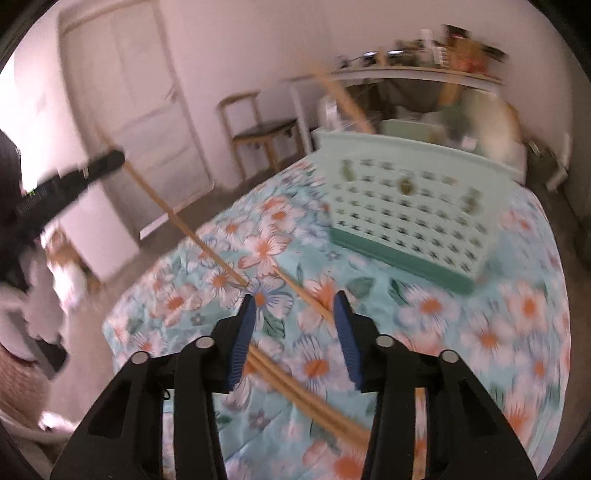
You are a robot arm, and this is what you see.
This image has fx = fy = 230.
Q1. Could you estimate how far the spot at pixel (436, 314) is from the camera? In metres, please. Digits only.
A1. 0.173

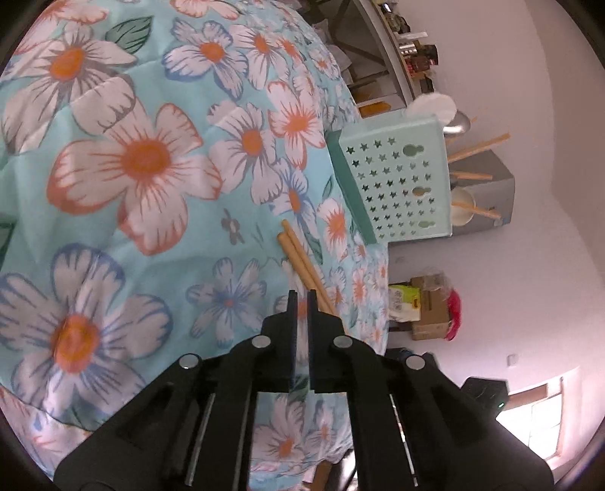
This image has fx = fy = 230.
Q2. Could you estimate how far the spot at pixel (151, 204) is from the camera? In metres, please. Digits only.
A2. 0.072

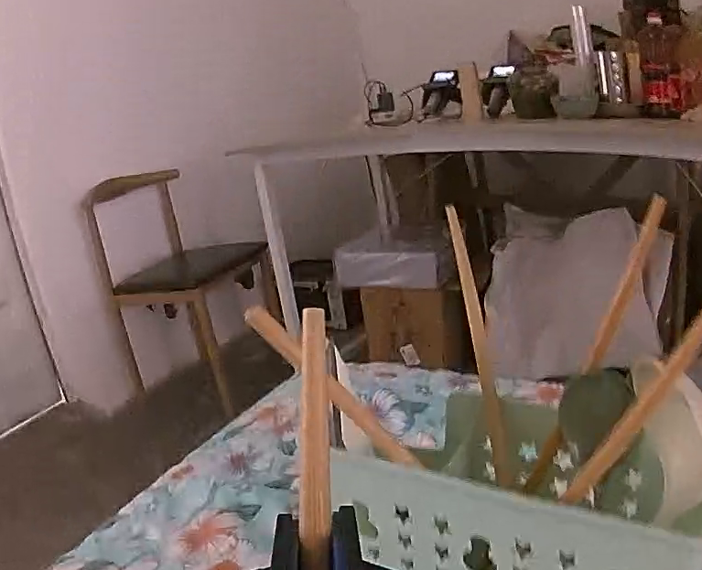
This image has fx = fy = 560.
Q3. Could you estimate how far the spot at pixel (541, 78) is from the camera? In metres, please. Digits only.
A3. 1.281

